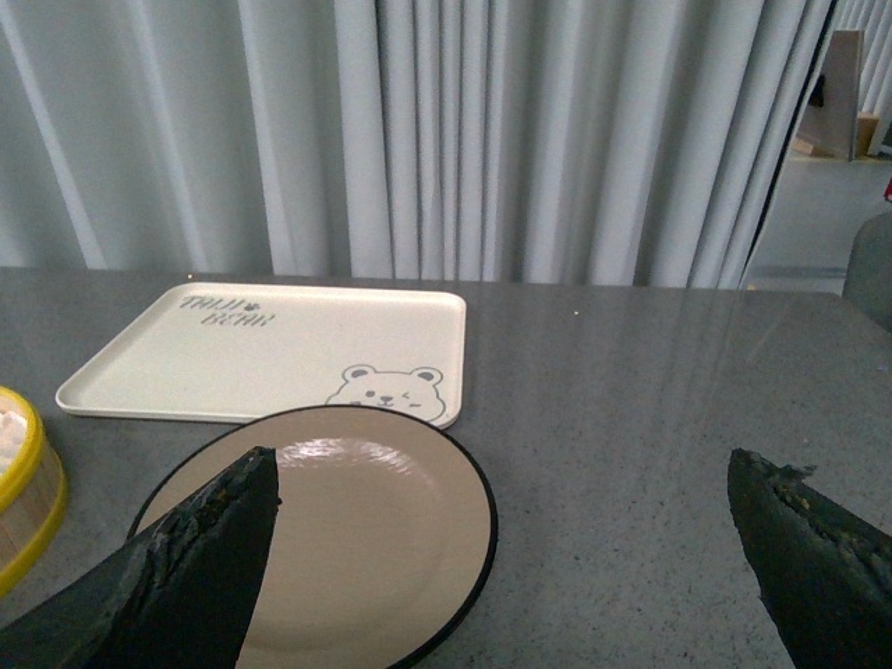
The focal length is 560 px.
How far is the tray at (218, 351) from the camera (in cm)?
58.0
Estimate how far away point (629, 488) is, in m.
0.424
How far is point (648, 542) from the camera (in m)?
0.378
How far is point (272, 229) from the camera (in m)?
0.733
